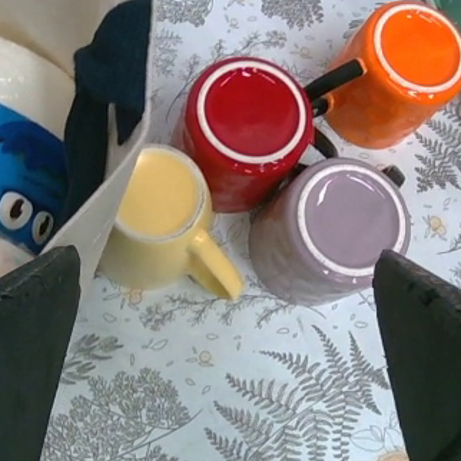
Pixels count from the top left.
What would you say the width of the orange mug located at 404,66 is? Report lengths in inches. Approximately 3.1 inches.
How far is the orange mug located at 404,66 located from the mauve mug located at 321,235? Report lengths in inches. Roughly 5.4 inches in a straight line.
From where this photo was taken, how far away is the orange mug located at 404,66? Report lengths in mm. The orange mug located at 404,66 sits about 382 millimeters away.
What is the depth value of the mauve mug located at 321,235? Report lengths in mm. I'd estimate 334 millimeters.
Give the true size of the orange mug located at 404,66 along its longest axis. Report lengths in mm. I'd put the orange mug located at 404,66 at 116 millimeters.
